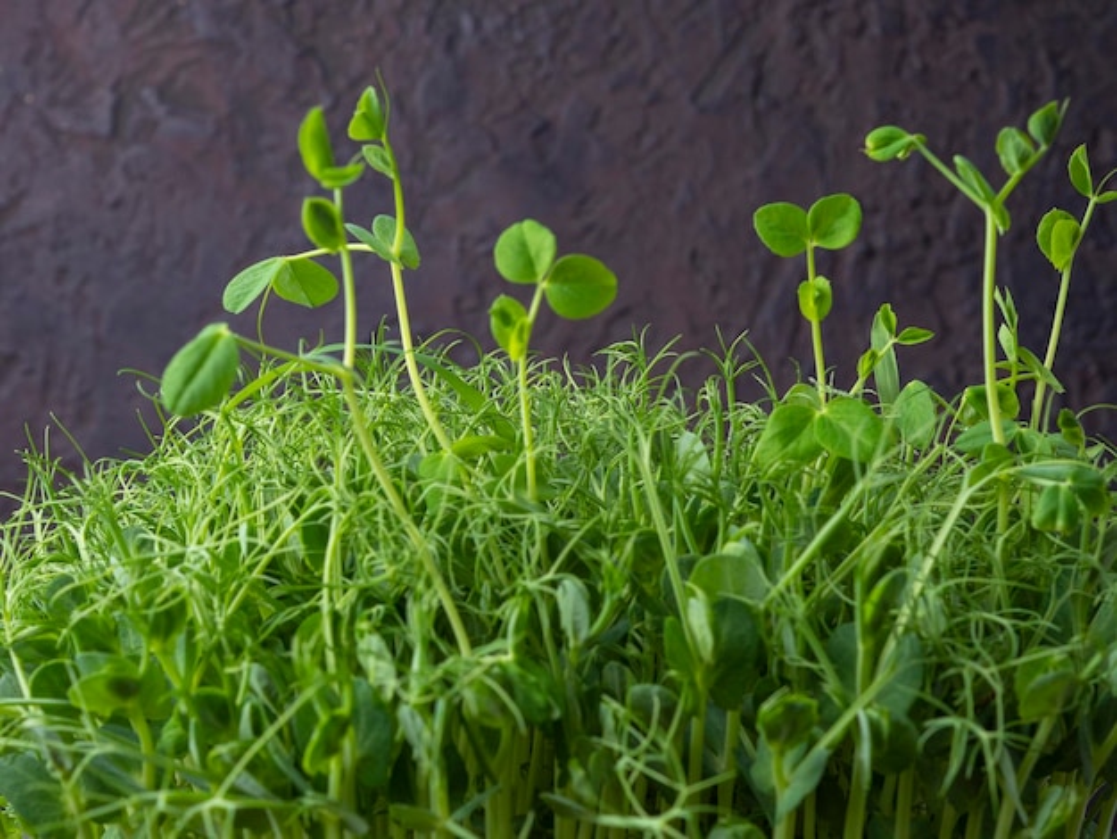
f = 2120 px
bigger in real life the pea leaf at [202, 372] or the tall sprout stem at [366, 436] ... tall sprout stem
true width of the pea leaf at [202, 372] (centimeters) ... 1.2
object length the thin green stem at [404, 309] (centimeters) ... 7.3
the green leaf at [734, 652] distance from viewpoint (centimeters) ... 42.7
